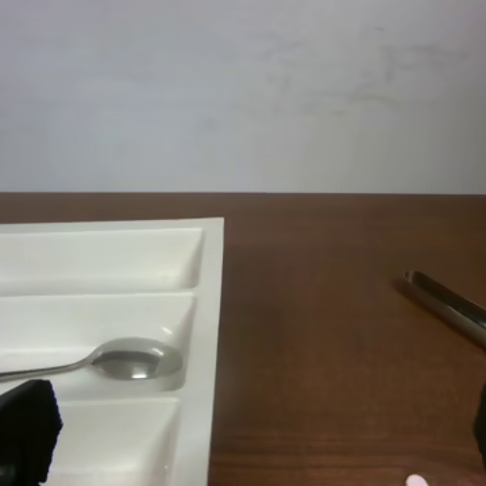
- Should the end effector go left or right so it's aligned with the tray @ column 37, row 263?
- Left, judging by the image.
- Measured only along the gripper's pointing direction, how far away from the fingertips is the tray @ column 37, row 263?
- Around 306 mm to go.
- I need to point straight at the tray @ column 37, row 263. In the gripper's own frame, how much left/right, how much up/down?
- Shift 222 mm left and 126 mm down.
